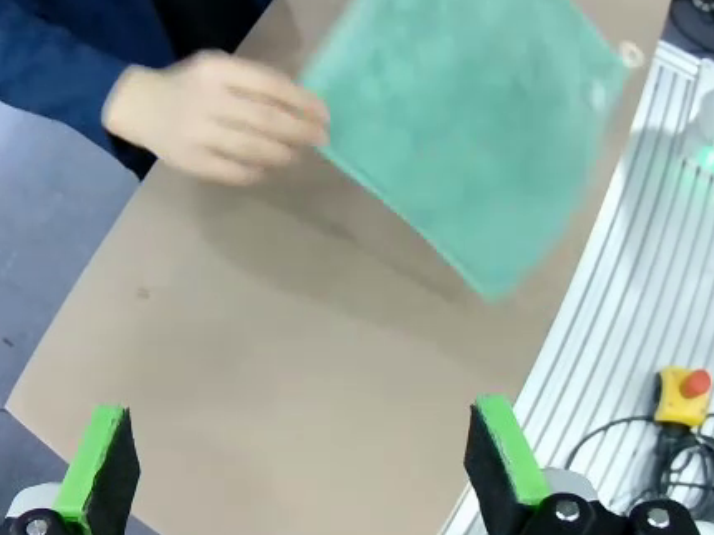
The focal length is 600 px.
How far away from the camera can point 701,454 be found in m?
0.803

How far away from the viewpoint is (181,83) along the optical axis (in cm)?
45.5

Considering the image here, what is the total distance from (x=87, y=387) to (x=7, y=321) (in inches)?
49.39

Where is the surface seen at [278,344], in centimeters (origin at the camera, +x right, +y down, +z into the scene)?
(-10.0, 9.9, 76.4)

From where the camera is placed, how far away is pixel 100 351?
2.545 feet

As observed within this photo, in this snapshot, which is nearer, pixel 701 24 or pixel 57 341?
pixel 57 341

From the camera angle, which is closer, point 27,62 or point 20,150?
point 27,62

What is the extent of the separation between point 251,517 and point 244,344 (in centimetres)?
22.3

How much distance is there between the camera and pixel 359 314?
768mm

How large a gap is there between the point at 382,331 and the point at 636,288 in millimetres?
436

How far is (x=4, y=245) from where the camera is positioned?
5.997ft

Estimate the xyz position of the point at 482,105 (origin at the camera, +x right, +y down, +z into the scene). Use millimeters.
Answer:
(126, -159, 576)

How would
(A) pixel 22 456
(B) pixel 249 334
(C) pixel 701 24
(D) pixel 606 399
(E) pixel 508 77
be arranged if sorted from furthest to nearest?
(C) pixel 701 24, (A) pixel 22 456, (D) pixel 606 399, (B) pixel 249 334, (E) pixel 508 77

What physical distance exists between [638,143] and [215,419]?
2.683ft

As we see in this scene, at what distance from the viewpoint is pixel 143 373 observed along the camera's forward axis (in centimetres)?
76.3

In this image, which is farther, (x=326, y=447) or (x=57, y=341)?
(x=57, y=341)

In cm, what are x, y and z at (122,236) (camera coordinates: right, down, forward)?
(-33.7, -4.3, 82.2)

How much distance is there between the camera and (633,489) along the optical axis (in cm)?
80.5

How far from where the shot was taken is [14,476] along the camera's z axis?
1604mm

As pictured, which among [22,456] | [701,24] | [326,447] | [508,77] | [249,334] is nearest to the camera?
[508,77]

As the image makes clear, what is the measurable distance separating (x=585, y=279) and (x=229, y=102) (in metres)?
0.669

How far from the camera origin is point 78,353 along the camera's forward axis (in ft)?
2.546

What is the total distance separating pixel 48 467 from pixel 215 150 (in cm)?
158.9
